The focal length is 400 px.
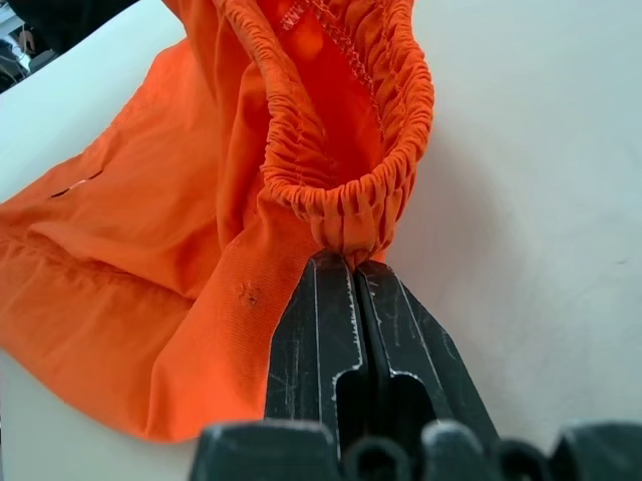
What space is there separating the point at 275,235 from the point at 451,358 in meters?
0.062

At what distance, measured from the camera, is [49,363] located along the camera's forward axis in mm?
169

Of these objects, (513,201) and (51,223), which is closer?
(513,201)

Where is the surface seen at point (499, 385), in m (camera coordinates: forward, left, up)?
(0.113, -0.053, -0.042)

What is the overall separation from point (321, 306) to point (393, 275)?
1.9 centimetres

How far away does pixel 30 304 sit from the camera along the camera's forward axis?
0.199m

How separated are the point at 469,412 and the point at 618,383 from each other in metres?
0.076

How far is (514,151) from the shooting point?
0.518 feet

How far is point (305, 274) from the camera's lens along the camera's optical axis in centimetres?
7.9

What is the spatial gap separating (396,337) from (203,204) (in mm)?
153

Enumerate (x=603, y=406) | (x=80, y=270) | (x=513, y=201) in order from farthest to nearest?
(x=80, y=270) → (x=513, y=201) → (x=603, y=406)

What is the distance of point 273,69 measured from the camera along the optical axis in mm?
107

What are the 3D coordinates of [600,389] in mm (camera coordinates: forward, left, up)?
(104, -76, -40)

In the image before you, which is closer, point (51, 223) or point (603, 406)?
point (603, 406)

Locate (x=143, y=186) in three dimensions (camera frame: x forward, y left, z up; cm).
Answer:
(23.0, 10.0, 3.1)

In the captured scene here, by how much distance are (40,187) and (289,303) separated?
0.960ft

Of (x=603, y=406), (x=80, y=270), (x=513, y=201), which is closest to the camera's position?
(x=603, y=406)

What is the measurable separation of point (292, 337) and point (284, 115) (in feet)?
0.196

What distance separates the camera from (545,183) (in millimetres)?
144

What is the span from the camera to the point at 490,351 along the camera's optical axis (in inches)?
4.70

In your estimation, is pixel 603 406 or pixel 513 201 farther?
pixel 513 201

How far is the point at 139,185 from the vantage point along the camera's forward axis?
0.233m

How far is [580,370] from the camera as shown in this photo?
10.8 centimetres
